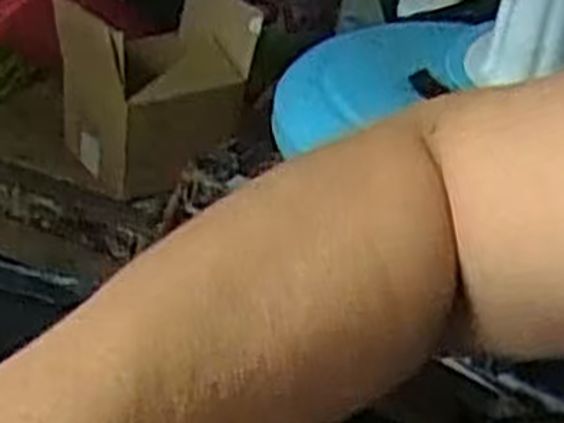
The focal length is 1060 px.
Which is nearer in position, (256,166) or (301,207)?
(301,207)

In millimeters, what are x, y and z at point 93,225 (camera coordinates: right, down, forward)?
(-178, 13, 997)

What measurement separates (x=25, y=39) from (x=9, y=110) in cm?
7.7

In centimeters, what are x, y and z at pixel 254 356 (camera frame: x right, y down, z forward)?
(-0.7, 3.7, 27.1)

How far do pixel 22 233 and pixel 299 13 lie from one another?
40.02 inches

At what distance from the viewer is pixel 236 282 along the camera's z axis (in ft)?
0.910

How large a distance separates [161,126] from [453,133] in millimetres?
695

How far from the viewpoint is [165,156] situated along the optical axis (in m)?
1.016

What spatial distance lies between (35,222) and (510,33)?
0.506 m

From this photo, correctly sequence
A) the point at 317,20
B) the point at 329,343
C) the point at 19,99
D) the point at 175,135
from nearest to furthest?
the point at 329,343, the point at 175,135, the point at 19,99, the point at 317,20

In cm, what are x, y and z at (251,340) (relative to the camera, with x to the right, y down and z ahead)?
(-0.8, 3.3, 27.2)

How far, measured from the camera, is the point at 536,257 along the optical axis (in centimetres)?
28.4

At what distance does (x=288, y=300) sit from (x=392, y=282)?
0.030 metres

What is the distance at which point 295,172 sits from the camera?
0.317m

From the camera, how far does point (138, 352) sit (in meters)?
0.259

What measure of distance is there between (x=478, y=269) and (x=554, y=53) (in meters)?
0.500

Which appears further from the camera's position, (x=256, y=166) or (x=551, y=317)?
(x=256, y=166)

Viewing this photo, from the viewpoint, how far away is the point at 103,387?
9.74 inches

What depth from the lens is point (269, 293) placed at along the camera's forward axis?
0.907ft

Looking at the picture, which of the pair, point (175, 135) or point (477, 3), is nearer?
point (477, 3)

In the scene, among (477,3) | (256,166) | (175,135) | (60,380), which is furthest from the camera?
(175,135)

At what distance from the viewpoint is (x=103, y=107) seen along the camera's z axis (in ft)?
3.245

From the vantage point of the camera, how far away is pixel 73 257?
1021 mm
